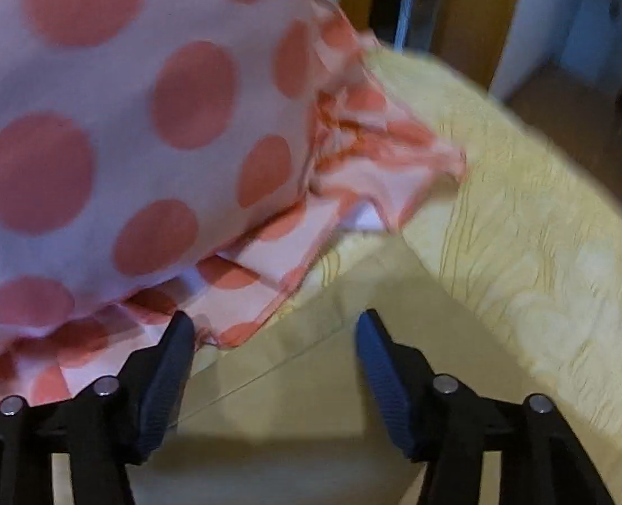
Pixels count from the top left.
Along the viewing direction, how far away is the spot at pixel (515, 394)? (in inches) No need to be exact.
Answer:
4 in
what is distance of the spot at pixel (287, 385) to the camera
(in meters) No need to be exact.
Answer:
0.11 m
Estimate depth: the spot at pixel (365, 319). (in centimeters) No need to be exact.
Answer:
11 cm
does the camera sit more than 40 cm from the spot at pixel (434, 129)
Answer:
Nope
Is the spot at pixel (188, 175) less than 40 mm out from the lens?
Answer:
Nope
